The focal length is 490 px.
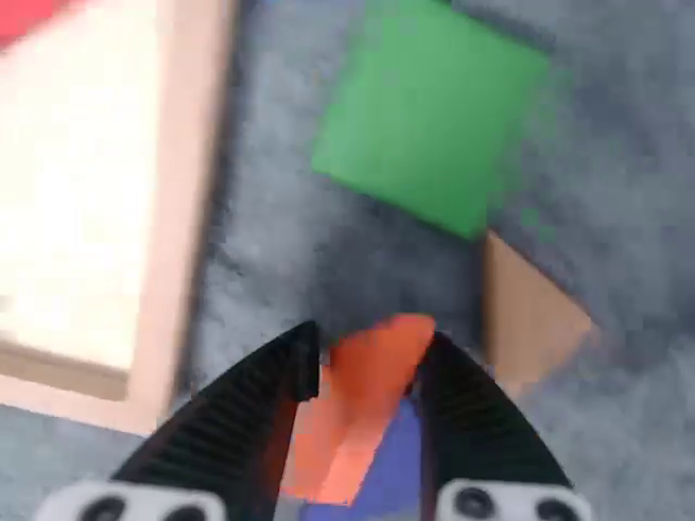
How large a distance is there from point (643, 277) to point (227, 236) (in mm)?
95

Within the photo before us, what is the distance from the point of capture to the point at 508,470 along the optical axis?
8.0cm

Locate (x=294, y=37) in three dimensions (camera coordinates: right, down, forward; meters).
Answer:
(-0.009, -0.041, 0.093)

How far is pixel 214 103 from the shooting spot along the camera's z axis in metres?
0.090

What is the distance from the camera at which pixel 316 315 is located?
118 millimetres

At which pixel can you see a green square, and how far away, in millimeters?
(434, 119), 89 millimeters

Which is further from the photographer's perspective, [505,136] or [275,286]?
[275,286]

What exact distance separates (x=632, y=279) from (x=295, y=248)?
7.7 cm

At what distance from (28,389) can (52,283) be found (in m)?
0.028

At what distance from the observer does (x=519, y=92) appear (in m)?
0.086

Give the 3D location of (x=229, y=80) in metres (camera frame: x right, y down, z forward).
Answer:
(-0.022, -0.034, 0.097)

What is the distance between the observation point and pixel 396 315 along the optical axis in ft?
0.386

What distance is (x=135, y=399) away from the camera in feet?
0.395

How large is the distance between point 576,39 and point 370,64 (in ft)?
0.128

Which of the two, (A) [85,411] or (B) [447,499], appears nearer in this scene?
(B) [447,499]

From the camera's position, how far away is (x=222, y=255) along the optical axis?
113 mm

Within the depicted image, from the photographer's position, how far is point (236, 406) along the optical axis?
0.309 feet

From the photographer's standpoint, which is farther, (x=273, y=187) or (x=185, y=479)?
(x=273, y=187)
